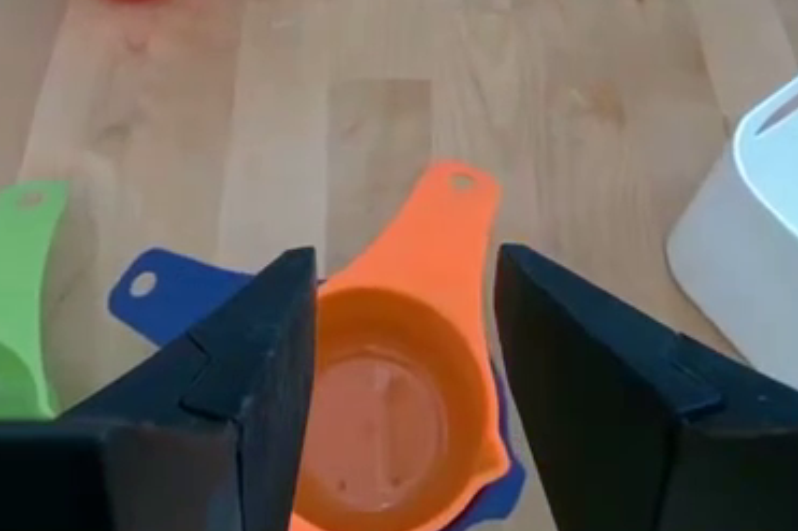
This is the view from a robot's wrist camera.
<question>how far forward along the gripper's axis is the orange plastic cup at x=388, y=407 relative to the finger tips
Give it in centimeters.</question>
<answer>11.0 centimetres</answer>
<question>Vertically, in the tool's frame, how far is it from the tool tip's line to the orange plastic cup at x=388, y=407? Give it in centimeters.</question>
<answer>Down: 11.3 centimetres</answer>
